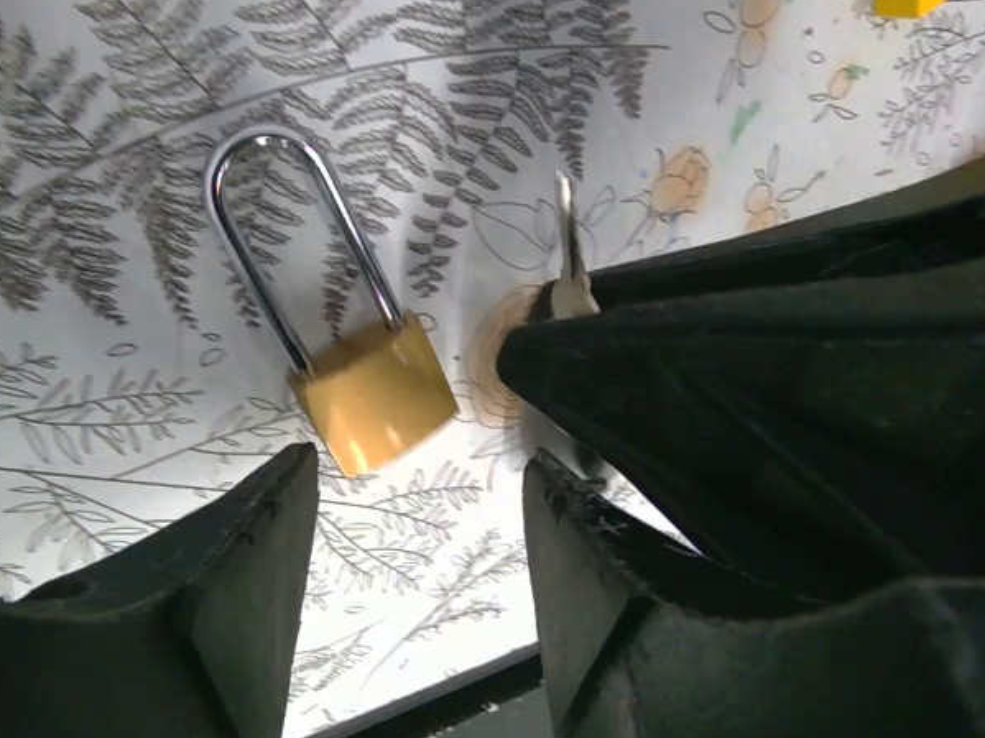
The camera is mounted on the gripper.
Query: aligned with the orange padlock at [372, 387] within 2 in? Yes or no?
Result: Yes.
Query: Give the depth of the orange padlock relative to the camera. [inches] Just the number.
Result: 5.6
